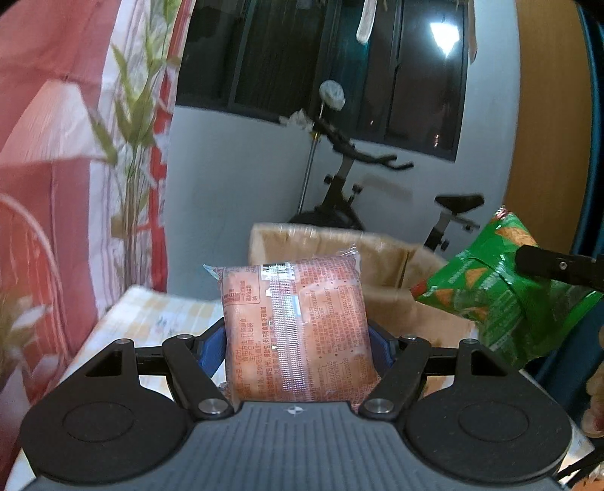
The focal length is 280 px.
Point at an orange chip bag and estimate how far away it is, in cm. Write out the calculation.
Pixel: (294, 319)
Edges: (227, 346), (366, 323)
Apparent span = √((366 - 227)² + (346 - 323)²) = 141 px
Actual span ≈ 6.8 cm
Depth = focal length × actual span / apparent span = 280 × 6.8 / 141 = 13.5 cm
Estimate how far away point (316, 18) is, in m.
1.51
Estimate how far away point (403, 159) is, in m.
1.45
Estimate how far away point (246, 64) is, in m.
1.30
